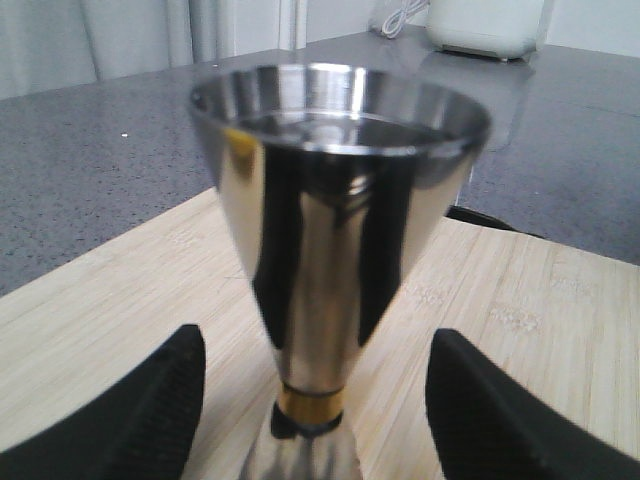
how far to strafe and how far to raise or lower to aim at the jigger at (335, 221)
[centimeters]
0.2 to the right; 4.7 up

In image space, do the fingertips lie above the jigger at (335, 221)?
no

